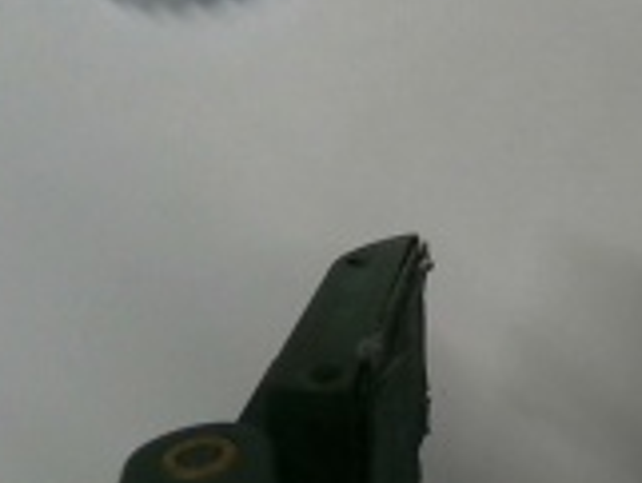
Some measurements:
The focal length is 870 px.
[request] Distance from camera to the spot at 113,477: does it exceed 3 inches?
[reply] yes
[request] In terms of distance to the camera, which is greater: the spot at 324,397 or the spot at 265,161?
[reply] the spot at 265,161
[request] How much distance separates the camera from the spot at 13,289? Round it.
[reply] 6 inches
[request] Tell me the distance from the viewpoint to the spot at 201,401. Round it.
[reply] 6 inches
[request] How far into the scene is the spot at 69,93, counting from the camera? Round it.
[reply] 6 inches
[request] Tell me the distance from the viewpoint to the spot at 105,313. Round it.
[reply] 6 inches
